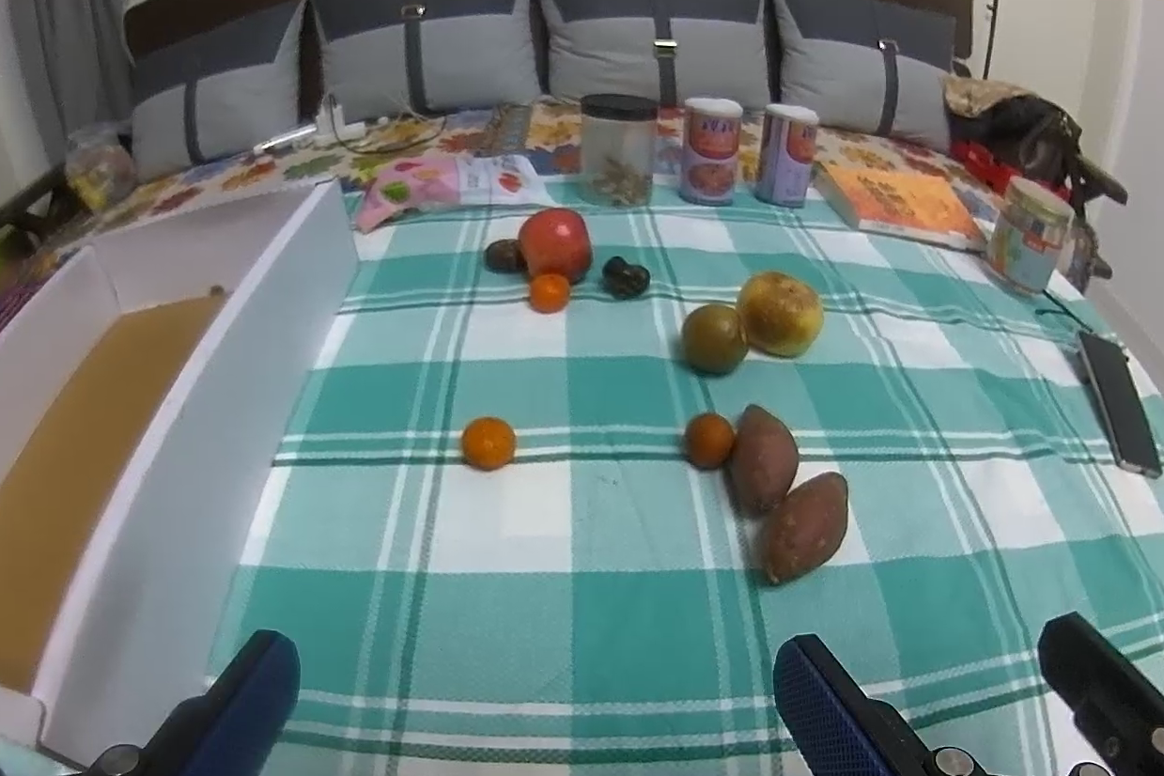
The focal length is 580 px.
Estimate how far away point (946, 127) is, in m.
1.043
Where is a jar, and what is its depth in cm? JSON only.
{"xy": [615, 124], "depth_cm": 51.9}
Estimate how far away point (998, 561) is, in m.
0.271
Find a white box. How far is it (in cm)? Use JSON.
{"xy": [135, 624], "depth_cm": 20.7}
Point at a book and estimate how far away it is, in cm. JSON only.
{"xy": [897, 204], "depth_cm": 55.8}
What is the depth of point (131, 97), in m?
1.141
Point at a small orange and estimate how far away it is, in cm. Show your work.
Position in the image: (709, 433)
Opposite edges: (695, 466), (721, 415)
Apparent size = sqrt((721 - 695)^2 + (466 - 415)^2) = 57 px
Physical size: about 3.3 cm
Depth = focal length * physical size / apparent size = 580 * 3.3 / 57 = 33.6 cm
